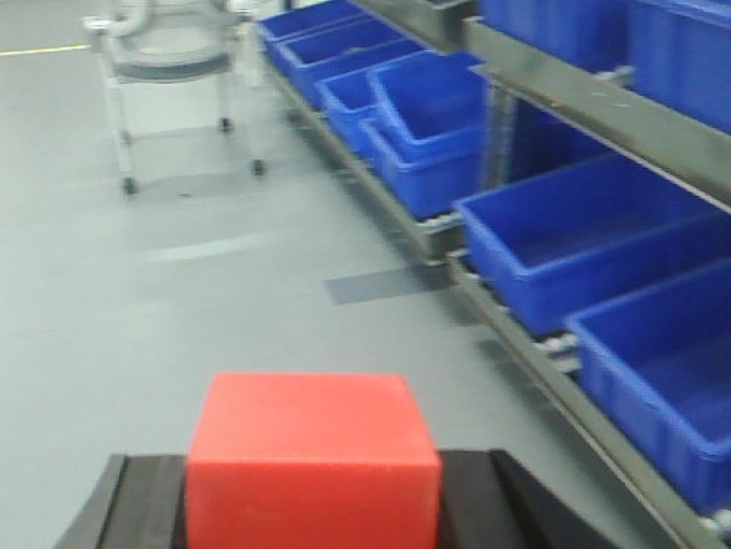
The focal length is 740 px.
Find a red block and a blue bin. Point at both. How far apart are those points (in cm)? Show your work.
Red block: at (315, 468), depth ≈ 9.6 cm
Blue bin: at (678, 355), depth ≈ 127.4 cm
Offset across the image ≈ 65.0 cm
Depth offset = 127.4 - 9.6 = 117.8 cm
Distance = √(offset across the image² + depth offset²) = √(65.0² + 117.8²) = 134.5 cm
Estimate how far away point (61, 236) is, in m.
2.399
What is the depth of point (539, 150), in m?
1.580
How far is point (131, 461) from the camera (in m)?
0.111
